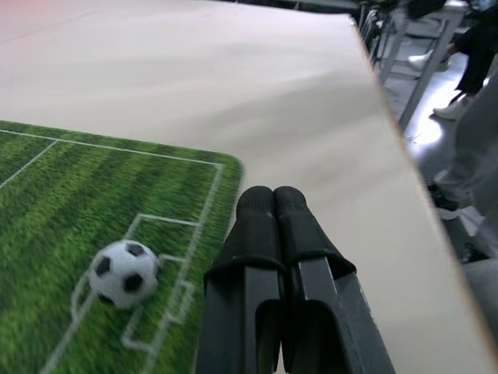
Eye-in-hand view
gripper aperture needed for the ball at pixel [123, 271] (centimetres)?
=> 2.5 centimetres
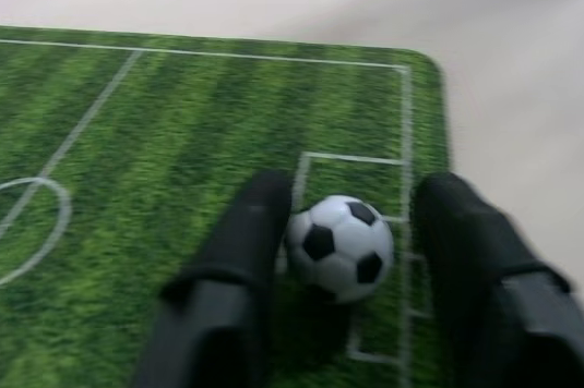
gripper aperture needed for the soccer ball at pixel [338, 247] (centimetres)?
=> 2.7 centimetres
